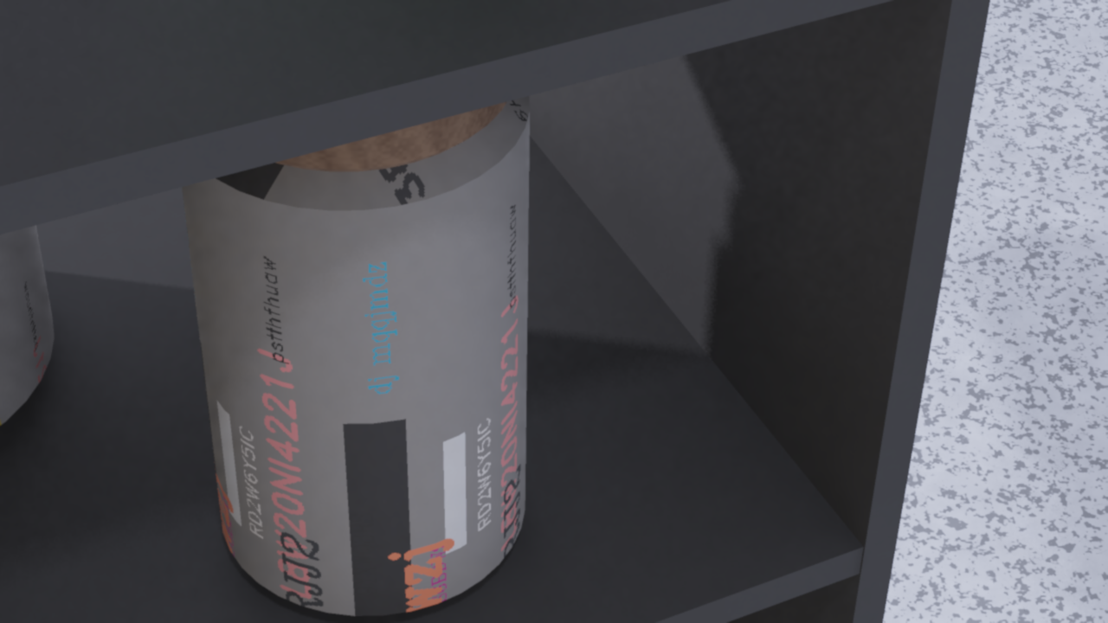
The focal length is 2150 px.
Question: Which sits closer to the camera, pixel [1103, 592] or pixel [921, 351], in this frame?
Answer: pixel [921, 351]

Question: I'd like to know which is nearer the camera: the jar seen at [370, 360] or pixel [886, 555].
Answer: the jar seen at [370, 360]

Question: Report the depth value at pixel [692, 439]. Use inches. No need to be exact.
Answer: 19 inches

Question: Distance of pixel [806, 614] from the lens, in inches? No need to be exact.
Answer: 20 inches

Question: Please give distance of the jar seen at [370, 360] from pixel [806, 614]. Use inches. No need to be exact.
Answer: 6 inches

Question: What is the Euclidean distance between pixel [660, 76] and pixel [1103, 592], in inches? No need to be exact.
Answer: 58 inches

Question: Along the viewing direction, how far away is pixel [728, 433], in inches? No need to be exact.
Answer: 20 inches

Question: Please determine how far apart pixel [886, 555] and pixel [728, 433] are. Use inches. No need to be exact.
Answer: 2 inches

